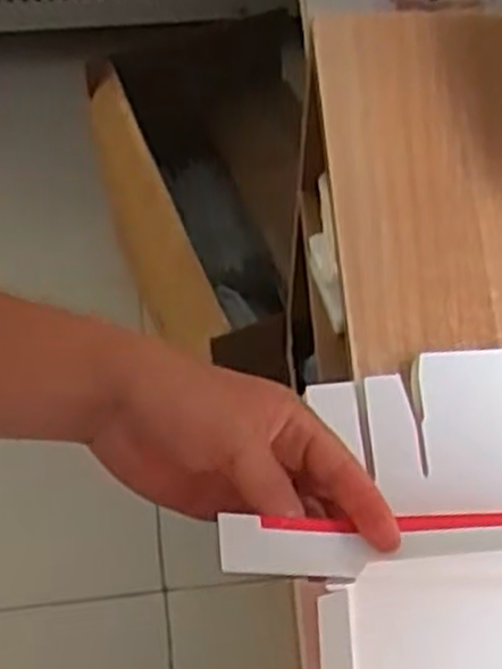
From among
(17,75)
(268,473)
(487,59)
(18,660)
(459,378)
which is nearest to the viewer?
(268,473)

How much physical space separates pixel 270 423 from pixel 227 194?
92.4 centimetres

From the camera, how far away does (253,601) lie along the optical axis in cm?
120.3

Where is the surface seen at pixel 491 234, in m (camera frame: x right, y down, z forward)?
(0.141, -0.058, 0.535)

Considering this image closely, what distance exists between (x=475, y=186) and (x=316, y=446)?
23.3cm

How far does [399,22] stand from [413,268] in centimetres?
17.5

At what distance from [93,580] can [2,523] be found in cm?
14.3

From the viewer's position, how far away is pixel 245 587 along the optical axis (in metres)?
1.207

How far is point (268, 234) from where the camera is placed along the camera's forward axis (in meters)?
1.299

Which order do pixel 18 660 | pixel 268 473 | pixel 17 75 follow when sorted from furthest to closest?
pixel 17 75
pixel 18 660
pixel 268 473

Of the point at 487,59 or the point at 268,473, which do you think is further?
the point at 487,59

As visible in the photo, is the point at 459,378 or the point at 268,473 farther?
the point at 459,378

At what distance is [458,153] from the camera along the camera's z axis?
560mm

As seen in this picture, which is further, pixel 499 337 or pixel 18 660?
pixel 18 660

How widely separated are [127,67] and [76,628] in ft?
2.390

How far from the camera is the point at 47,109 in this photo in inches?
59.30

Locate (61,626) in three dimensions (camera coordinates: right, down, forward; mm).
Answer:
(-256, 396, 1221)

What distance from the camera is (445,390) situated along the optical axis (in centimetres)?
48.0

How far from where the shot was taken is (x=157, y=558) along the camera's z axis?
1227mm

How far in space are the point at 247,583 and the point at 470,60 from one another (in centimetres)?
81.6

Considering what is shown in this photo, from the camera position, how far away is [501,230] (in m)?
0.537

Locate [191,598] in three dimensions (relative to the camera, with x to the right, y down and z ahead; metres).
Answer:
(-0.082, 0.359, 1.216)

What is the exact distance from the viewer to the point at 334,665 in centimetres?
36.7
